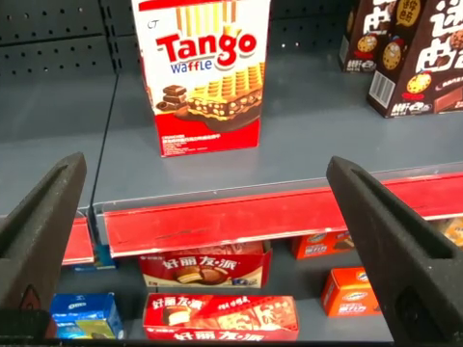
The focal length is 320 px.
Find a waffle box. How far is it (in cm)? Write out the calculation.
Pixel: (203, 72)
Edge pixels: (144, 78), (263, 78)
Size in pixels = 263 - 144 = 119 px
Physical size ≈ 10.6 cm
Depth = focal length · physical size / size in pixels = 320 · 10.6 / 119 = 28.5 cm
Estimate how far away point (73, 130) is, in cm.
36.5
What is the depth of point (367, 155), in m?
0.29
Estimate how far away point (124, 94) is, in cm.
42.5
